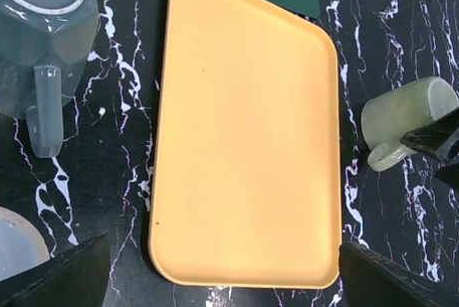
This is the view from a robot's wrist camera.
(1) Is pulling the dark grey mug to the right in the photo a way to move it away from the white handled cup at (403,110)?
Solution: no
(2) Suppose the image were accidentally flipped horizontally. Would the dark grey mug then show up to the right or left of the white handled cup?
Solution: right
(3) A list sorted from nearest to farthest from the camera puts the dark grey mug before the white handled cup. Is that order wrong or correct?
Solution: correct
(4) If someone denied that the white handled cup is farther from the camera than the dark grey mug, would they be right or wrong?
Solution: wrong
